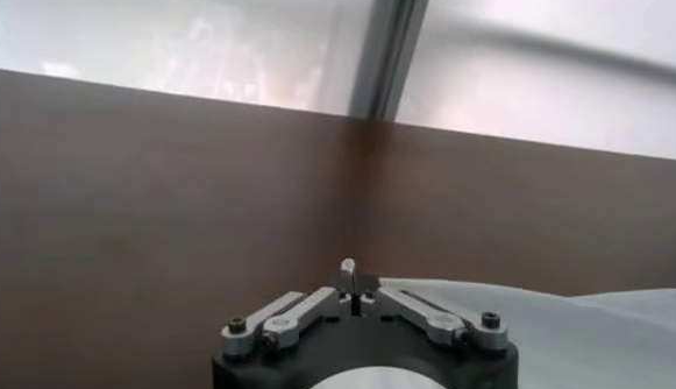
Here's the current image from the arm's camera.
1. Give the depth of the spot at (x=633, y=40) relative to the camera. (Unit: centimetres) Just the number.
76.4
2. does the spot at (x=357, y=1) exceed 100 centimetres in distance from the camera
No.
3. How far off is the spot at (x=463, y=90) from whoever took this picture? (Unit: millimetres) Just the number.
748
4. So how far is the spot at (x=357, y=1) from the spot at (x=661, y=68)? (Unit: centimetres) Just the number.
68.2
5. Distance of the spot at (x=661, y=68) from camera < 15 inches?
No.
